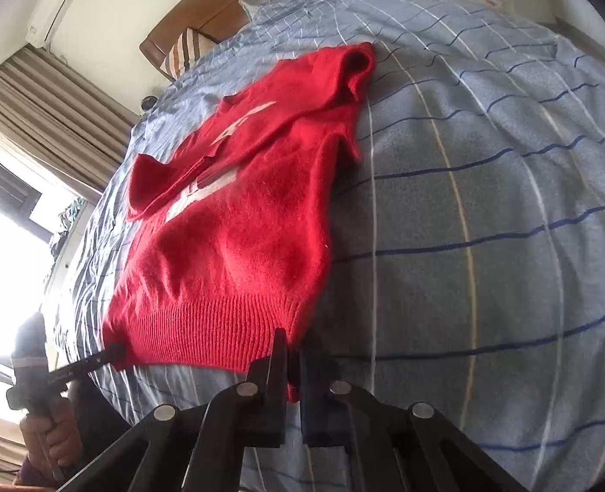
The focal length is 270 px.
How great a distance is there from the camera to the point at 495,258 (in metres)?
0.095

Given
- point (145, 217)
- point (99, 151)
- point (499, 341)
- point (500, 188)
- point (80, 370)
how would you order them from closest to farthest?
point (499, 341) < point (500, 188) < point (80, 370) < point (145, 217) < point (99, 151)

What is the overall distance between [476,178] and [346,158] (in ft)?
0.280

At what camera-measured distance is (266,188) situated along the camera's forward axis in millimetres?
184

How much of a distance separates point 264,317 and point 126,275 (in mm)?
235

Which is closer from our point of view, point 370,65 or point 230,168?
point 370,65

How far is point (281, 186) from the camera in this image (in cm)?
17.9

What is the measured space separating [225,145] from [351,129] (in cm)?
16.8

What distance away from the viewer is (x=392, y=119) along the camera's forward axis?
0.171m

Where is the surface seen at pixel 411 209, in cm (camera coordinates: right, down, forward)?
(5.7, -2.0, 12.9)

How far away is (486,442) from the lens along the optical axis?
6.9cm

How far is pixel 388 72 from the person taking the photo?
0.213 metres

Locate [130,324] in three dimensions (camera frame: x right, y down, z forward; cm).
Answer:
(-18.8, 8.3, 23.8)

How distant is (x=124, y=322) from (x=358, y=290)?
27.0 cm

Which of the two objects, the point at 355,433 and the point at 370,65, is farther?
the point at 370,65

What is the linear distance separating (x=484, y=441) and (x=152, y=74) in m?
2.499

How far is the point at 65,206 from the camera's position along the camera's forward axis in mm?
1567

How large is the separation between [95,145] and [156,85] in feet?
2.365

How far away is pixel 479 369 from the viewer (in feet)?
0.272

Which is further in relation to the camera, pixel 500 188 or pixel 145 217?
pixel 145 217

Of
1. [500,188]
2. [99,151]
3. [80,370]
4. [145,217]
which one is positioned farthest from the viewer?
[99,151]

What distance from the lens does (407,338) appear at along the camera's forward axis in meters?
0.104

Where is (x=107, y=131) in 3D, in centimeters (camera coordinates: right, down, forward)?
(-168.8, -106.1, 172.0)
